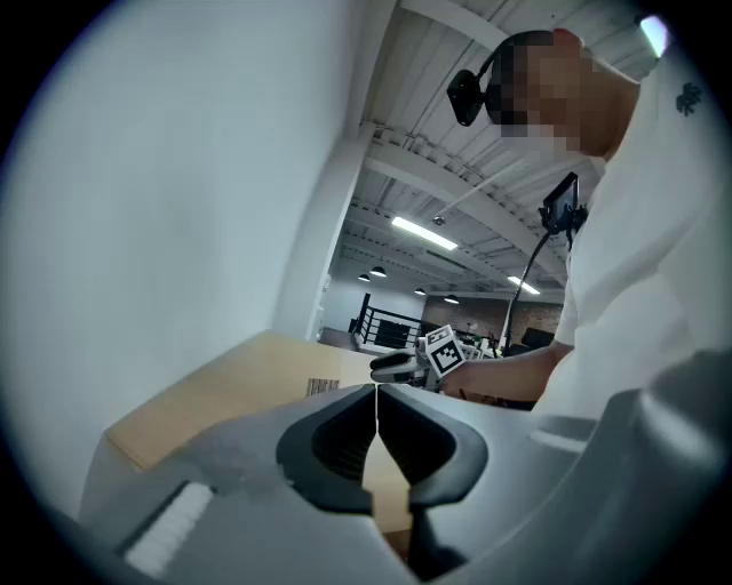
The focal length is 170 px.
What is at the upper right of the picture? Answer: A person in a white T-shirt
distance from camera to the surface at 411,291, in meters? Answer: 4.27 metres
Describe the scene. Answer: A person in a white T-shirt, with a camera strapped to their head, stands at a light wooden surface beside a plain pale wall. Near their hand is a gripper-like device with a black-and-white square marker. Behind them is a large room with a white beamed ceiling, strip lights, hanging lamps and a brick wall.
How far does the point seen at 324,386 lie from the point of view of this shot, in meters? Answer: 0.41 metres
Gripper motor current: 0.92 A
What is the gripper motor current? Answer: The gripper motor current is 0.92 A.
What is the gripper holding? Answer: Nothing
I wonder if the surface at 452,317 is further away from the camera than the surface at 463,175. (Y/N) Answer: Y
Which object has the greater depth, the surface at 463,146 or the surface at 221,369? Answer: the surface at 463,146
